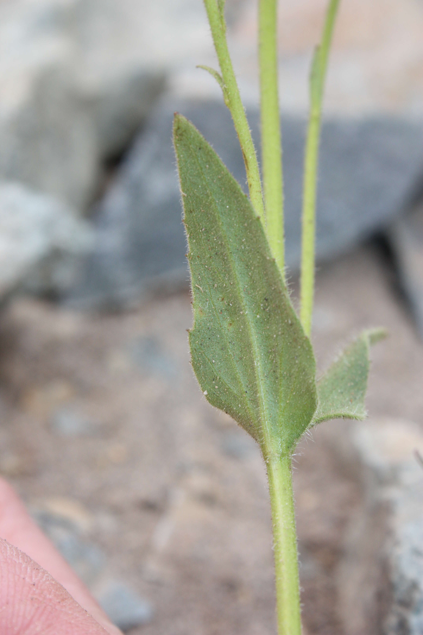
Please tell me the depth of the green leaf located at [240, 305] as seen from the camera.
approximately 4.0 inches
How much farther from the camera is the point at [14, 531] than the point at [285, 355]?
approximately 0.8 inches
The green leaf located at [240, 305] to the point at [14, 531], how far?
approximately 2.0 inches
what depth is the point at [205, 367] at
approximately 4.1 inches
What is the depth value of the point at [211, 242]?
approximately 4.0 inches
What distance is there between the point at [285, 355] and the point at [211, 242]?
approximately 0.7 inches
